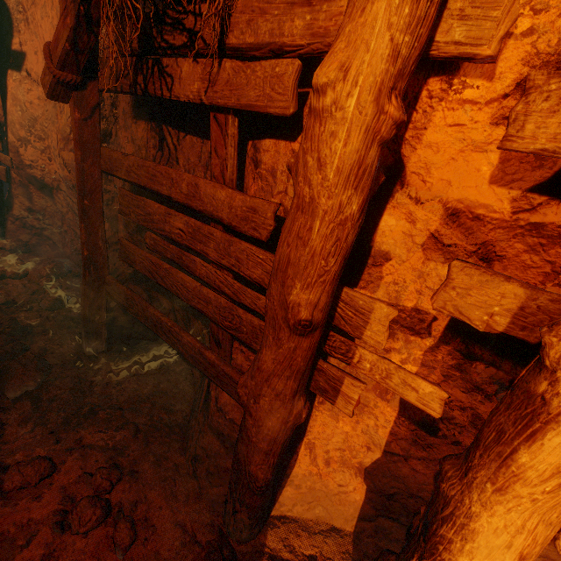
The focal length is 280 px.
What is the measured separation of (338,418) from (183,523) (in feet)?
4.73

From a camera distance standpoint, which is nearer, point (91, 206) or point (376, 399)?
point (376, 399)

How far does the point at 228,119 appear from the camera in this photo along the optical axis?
1838 millimetres

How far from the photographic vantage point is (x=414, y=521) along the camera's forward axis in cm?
160

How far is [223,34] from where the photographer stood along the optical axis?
1627mm

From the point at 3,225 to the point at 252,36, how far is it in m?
6.04

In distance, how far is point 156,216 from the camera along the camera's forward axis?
2.39 meters

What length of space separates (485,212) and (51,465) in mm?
3321

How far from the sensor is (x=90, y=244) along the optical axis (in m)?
2.90

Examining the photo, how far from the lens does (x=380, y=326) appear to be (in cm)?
145

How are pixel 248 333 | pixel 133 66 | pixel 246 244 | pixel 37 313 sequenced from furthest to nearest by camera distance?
pixel 37 313 → pixel 133 66 → pixel 248 333 → pixel 246 244

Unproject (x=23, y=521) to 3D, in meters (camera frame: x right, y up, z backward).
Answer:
(-1.69, -1.59, -1.85)

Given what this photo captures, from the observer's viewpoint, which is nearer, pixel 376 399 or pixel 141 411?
pixel 376 399

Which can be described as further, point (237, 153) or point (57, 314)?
point (57, 314)

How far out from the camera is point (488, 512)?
41.1 inches

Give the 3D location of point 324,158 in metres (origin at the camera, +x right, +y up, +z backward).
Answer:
(0.18, 0.49, -1.13)

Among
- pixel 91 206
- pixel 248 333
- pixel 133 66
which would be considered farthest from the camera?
pixel 91 206

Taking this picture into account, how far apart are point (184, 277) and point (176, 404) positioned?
1.62m

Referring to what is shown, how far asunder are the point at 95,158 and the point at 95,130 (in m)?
0.24

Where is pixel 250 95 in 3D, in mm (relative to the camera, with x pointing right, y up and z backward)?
(-173, 1062, -1607)

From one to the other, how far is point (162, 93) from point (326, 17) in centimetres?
131

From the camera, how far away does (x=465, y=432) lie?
1864 mm

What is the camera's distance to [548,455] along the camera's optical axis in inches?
34.3
